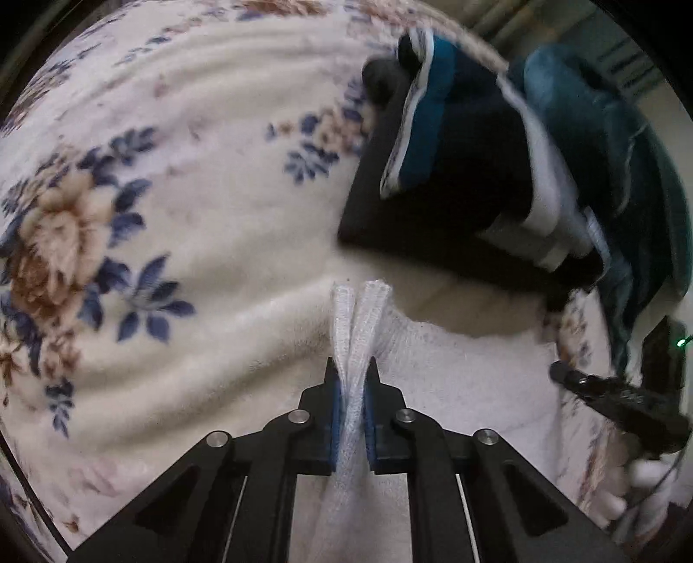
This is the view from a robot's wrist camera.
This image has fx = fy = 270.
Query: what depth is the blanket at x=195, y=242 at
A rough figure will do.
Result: About 15 centimetres
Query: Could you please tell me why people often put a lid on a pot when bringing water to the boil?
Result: A lid keeps heat and steam in, so the water boils sooner and less energy is used.
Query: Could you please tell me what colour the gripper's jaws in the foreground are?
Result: Mostly black
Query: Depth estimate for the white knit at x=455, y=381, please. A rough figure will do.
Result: About 21 centimetres
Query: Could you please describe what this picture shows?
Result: A black gripper is pinching a piece of white fabric on a cream floral blanket, with dark and teal folded fabrics at the upper right and another black gripper partly visible at the right.
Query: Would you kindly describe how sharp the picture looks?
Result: The picture is somewhat soft and grainy, with some blur toward the edges.
